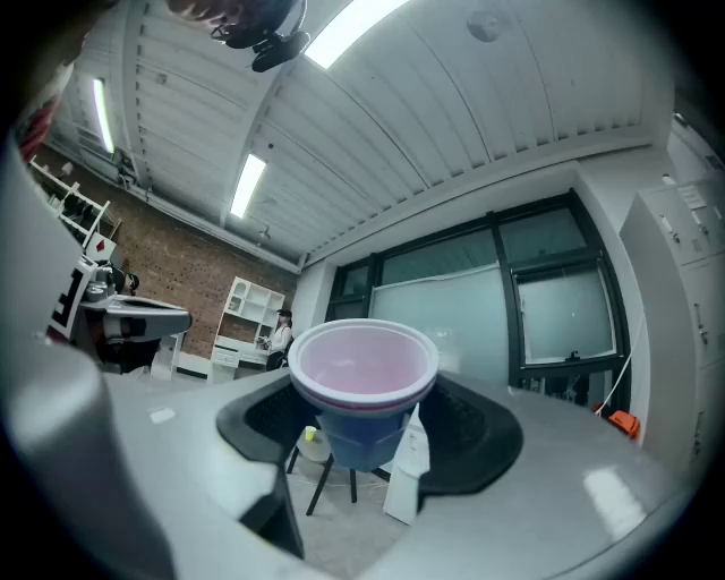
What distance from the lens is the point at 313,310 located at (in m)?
2.731

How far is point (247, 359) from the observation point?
7.508 feet

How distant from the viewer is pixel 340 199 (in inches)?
80.81

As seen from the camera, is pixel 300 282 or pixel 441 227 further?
pixel 300 282

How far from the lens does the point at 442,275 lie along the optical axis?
5.767 ft

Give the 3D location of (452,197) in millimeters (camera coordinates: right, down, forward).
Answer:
(890, -908, 1529)

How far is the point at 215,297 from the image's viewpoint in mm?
2474

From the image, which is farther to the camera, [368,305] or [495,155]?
[368,305]

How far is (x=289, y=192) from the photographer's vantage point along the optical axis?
1978mm

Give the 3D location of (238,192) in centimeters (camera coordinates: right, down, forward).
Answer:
(-143.7, -106.6, 152.7)

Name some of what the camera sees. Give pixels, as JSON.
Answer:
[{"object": "cup", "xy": [363, 397]}, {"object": "dispenser", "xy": [410, 482]}]

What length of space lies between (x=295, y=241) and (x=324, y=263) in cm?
74.1

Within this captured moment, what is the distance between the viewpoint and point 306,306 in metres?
2.966

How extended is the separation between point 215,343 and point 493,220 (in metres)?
4.300

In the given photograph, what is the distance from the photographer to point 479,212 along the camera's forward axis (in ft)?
5.034

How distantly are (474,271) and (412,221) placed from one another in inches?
34.54

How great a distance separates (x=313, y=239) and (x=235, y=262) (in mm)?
1604

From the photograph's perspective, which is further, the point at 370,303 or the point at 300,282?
the point at 300,282
